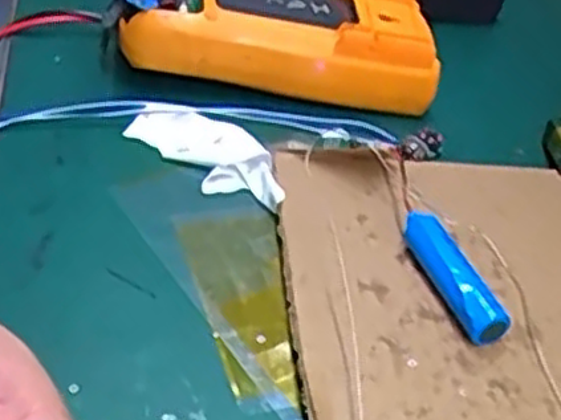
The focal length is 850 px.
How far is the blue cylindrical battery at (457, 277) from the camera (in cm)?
37.9
